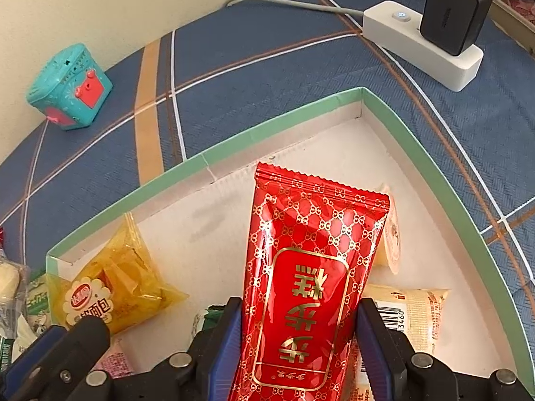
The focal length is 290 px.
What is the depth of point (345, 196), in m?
0.118
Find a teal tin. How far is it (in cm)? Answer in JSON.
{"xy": [71, 88], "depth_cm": 21.8}
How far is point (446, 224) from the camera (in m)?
0.160
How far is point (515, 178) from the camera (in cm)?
17.1
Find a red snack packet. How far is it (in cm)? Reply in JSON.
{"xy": [314, 230], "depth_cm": 11.3}
